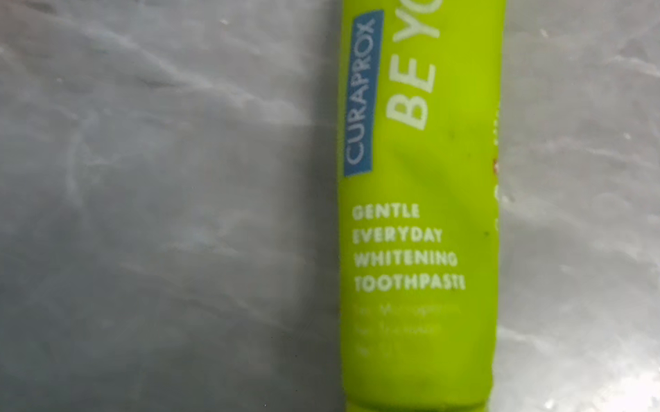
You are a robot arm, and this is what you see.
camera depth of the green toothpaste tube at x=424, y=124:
88 millimetres
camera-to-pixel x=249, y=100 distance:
114 millimetres
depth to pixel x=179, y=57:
116 millimetres
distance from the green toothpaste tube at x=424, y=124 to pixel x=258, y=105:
43 millimetres
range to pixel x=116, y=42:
118 millimetres
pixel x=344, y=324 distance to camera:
93 millimetres
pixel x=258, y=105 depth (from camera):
113 millimetres
